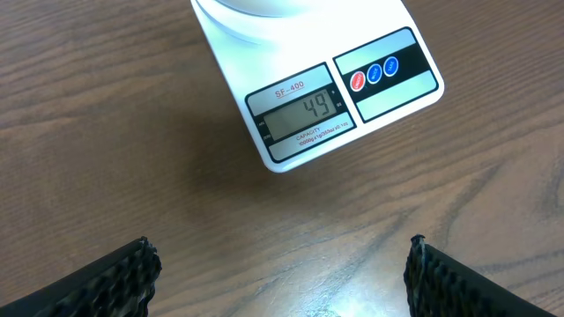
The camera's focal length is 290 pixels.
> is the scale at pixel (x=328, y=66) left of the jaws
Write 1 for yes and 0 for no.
0
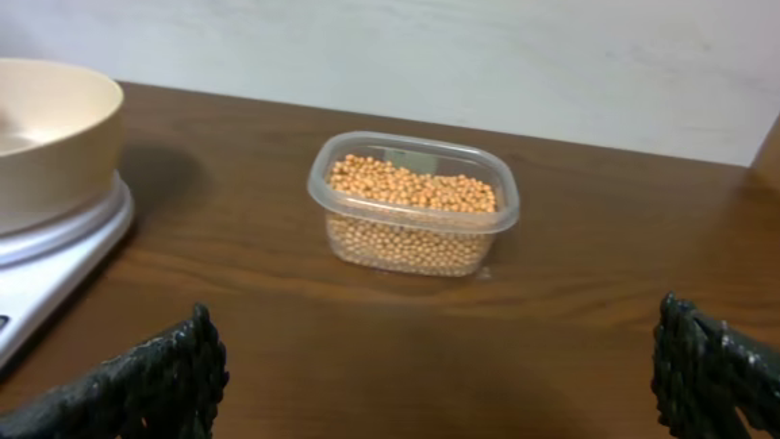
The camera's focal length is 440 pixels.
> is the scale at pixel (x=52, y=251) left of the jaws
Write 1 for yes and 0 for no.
1
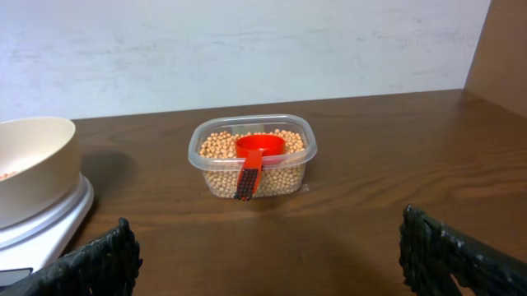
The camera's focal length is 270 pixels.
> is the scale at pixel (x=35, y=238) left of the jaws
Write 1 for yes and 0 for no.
1
